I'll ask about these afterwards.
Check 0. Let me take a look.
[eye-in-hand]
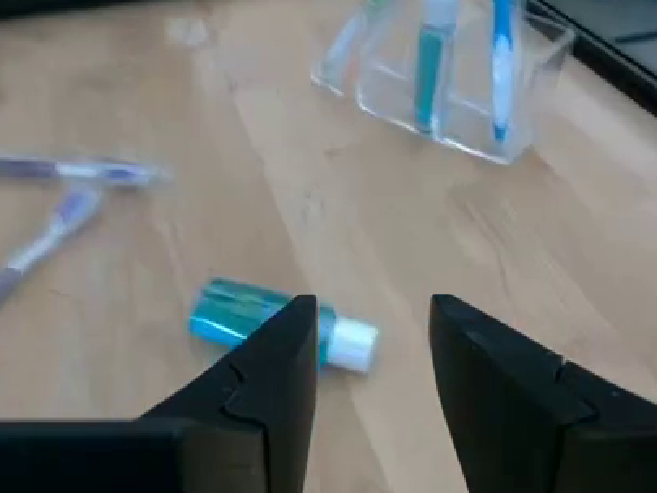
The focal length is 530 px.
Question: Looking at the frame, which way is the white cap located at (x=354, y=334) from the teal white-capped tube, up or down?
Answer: down

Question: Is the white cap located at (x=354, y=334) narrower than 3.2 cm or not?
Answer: Yes.

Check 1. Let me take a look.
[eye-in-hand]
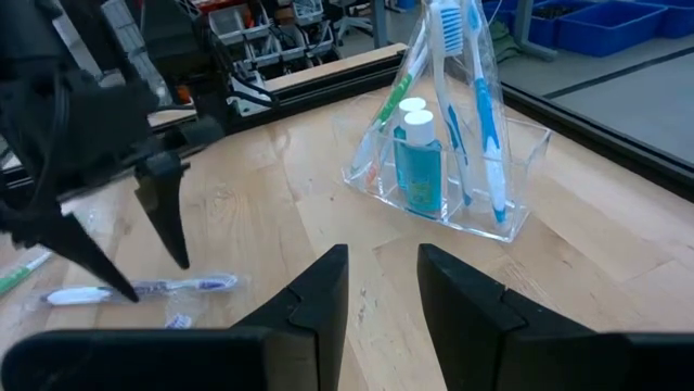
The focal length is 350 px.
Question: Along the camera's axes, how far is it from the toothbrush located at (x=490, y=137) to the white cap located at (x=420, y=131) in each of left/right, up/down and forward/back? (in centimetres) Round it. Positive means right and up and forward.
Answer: [-6, +0, -2]

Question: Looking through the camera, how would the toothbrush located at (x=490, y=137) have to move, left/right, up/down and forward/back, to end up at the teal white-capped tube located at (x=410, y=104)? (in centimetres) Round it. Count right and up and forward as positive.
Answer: [-7, +3, +0]

